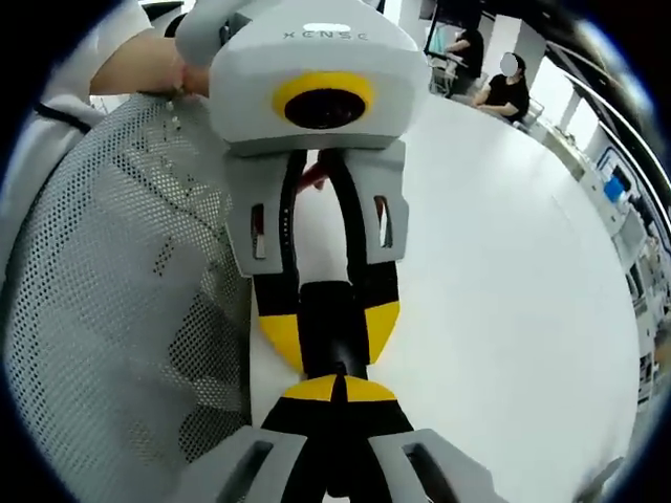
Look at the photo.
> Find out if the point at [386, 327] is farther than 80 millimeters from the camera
yep
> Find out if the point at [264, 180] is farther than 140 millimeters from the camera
nope
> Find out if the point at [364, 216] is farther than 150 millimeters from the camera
nope
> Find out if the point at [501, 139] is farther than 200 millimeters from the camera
yep
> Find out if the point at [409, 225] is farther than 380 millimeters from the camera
nope
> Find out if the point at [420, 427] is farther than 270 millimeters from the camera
nope
